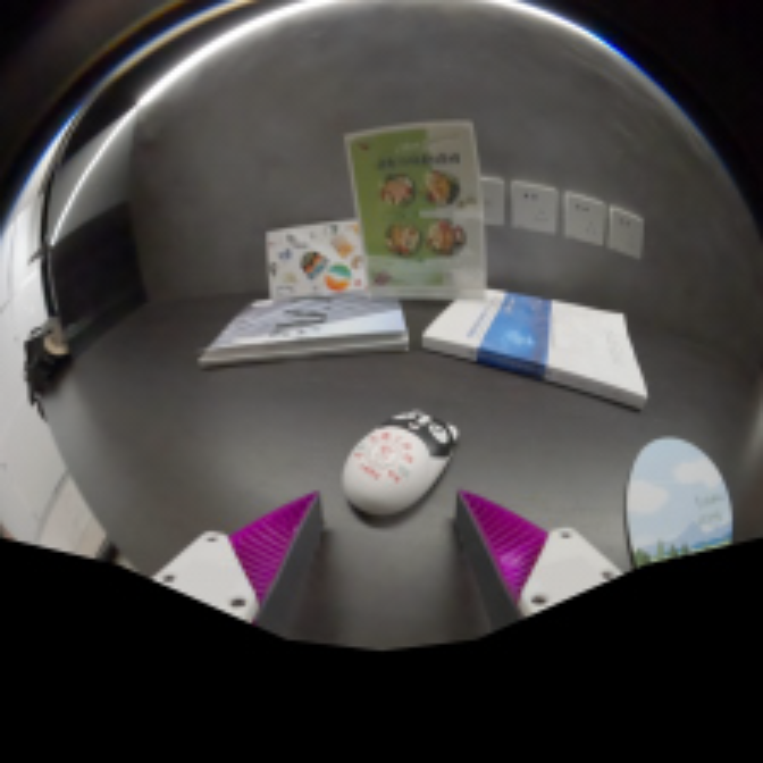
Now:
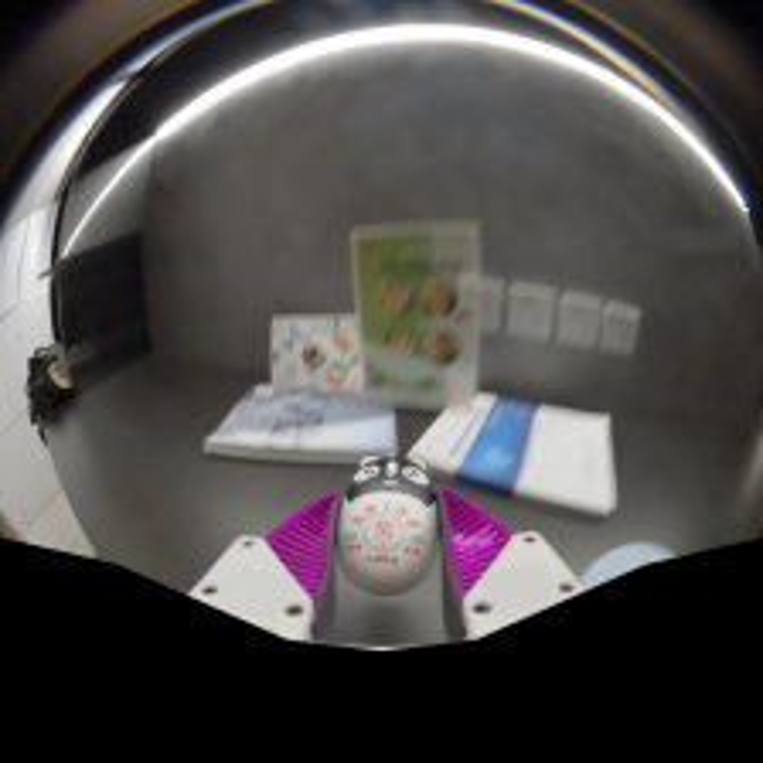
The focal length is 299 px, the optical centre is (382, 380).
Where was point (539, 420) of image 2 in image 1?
[556, 311]
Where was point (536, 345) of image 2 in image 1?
[543, 240]
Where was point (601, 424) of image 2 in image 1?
[617, 319]
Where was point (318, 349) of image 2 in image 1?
[317, 254]
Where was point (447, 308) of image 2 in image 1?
[449, 198]
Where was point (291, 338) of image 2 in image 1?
[288, 249]
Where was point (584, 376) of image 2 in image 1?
[594, 275]
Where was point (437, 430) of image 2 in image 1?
[450, 317]
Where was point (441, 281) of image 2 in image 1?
[440, 172]
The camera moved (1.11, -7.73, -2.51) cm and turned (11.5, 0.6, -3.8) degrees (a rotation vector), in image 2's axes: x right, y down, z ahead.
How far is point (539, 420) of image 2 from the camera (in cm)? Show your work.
Match in image 1: (556, 311)
Lens distortion: too large to triangulate
Depth by eye ≈ 45.4 cm
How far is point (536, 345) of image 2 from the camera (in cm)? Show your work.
Match in image 1: (543, 240)
Lens distortion: too large to triangulate
Depth by eye ≈ 51.4 cm
